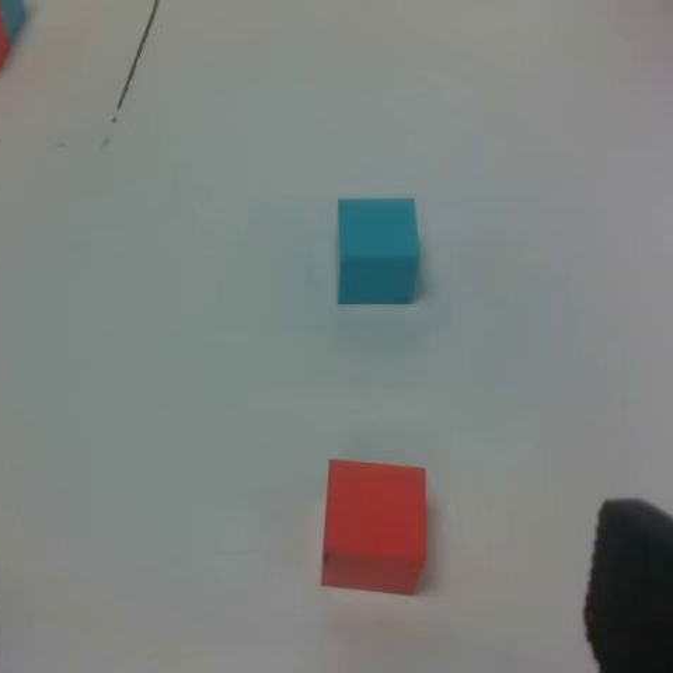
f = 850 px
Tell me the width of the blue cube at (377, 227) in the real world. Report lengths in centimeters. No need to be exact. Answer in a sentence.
The real-world width of the blue cube at (377, 227) is close to 4 centimeters.
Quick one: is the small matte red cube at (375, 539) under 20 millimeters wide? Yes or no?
no
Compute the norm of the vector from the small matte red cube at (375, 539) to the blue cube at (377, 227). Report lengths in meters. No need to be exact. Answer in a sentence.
Taking depth into account, the small matte red cube at (375, 539) and the blue cube at (377, 227) are 0.17 meters apart.
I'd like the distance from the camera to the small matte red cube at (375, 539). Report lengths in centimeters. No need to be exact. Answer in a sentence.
The camera is separated from the small matte red cube at (375, 539) by 33 centimeters.
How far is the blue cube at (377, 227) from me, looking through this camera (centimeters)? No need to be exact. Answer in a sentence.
The distance from the camera to the blue cube at (377, 227) is 43 centimeters.
